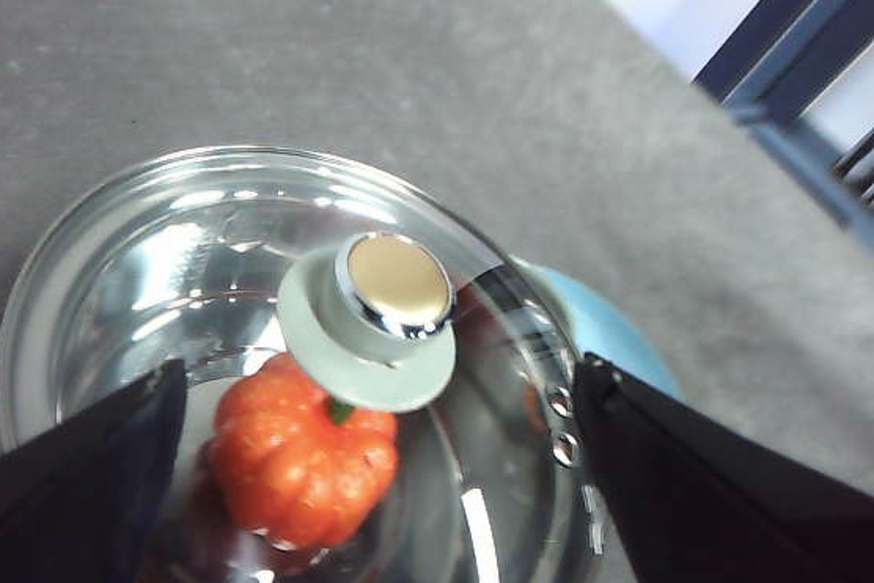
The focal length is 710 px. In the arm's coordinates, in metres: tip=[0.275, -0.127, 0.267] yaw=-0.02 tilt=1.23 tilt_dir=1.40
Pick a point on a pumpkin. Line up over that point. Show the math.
Pumpkin: pixel (301, 462)
Where the gripper would land: below the image
Offset right in the image ~ 0.027 m
Offset up in the image ~ 0.072 m
Image right, in the arm's axes = (cos(yaw), sin(yaw)) = (cos(-0.02), sin(-0.02)) = (1.000, -0.020)
Image up, in the arm's axes = (-sin(yaw), cos(yaw)) = (0.020, 1.000)
Move = offset right * image right + offset up * image up = 0.027 * (1.000, -0.020) + 0.072 * (0.020, 1.000) = (0.028, 0.071) m
Goal = tip + move = (0.275, -0.127) + (0.028, 0.071) = (0.303, -0.056) m
Length of the move = sqrt(0.028**2 + 0.071**2) = 0.076 m
Lined up before the move (within 0.02 m)? 0.076 >= 0.02, so no
